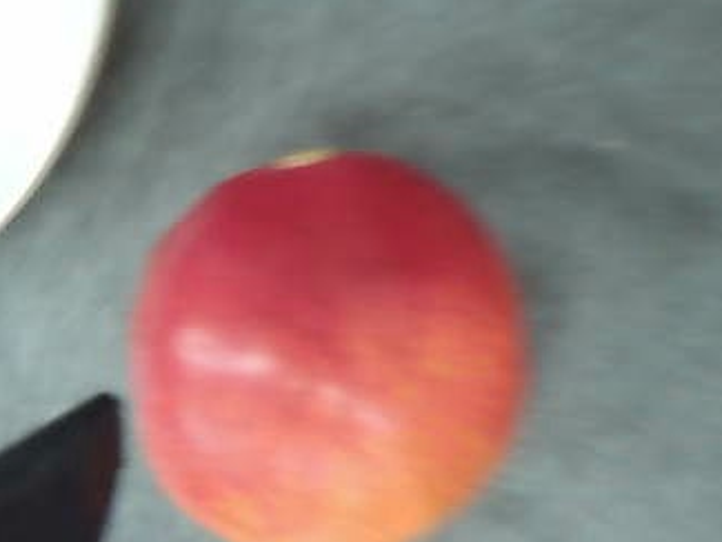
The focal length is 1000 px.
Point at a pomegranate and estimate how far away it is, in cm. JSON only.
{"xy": [332, 347], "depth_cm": 16.7}
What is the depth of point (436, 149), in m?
0.239
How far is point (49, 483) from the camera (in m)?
0.103
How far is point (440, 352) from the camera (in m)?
0.175
